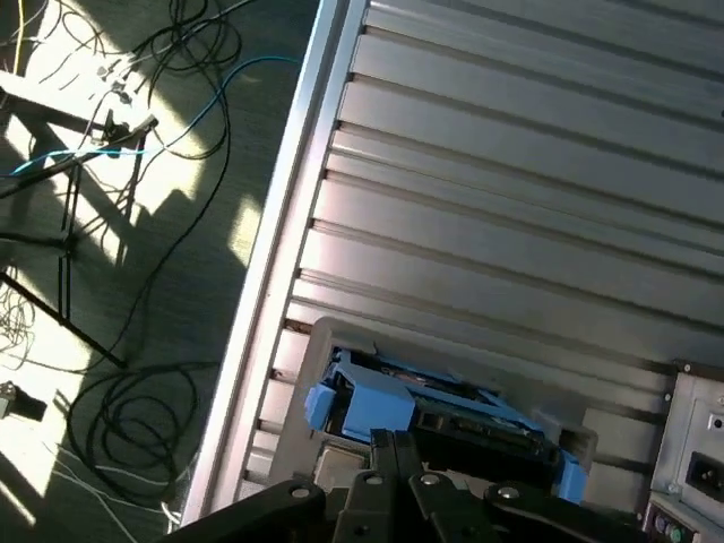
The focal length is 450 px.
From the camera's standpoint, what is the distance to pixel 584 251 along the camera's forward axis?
0.351 meters

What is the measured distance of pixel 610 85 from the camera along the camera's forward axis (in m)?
0.355

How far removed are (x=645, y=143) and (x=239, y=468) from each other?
1.344 feet

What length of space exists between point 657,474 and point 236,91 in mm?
1219

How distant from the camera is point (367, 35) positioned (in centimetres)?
35.2

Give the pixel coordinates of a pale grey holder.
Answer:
[324,337]

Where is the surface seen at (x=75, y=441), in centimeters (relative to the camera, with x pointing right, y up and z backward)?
(-75.9, -43.5, -117.0)

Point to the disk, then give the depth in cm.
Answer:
(453, 410), 20.4 cm

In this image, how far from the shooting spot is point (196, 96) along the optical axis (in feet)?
3.917

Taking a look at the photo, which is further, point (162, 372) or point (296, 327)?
point (162, 372)

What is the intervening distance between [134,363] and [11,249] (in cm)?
43.8

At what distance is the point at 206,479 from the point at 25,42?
1364 millimetres

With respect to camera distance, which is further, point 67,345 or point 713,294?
point 67,345

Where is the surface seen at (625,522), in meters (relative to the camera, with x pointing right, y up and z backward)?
(0.204, -0.189, -0.342)

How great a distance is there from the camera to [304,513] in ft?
0.328

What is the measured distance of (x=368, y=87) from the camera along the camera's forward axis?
0.351 metres

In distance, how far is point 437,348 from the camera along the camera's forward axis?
346 mm

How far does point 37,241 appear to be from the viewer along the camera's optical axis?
3.550ft
